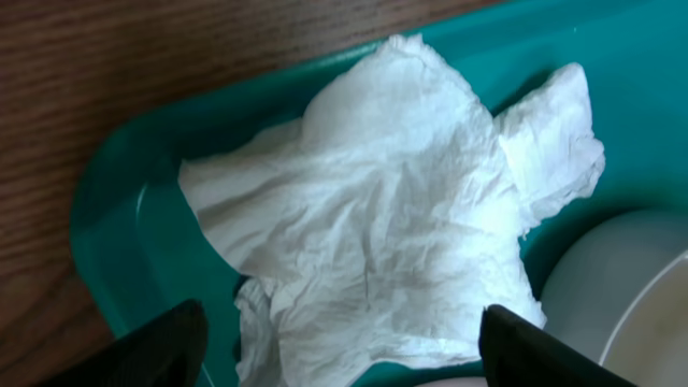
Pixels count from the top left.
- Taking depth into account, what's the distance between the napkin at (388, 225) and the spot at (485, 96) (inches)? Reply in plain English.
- They're about 2.7 inches apart.
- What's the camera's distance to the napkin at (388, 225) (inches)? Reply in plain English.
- Around 4.9 inches.
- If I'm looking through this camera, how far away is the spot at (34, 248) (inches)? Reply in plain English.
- Around 5.3 inches.
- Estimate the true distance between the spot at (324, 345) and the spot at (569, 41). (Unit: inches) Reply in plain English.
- About 6.1 inches.
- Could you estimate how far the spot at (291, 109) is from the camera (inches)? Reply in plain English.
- It's about 5.0 inches away.
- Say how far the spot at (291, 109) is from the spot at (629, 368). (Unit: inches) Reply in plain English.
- roughly 5.7 inches
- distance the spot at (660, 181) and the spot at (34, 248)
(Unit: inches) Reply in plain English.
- The distance is about 10.8 inches.
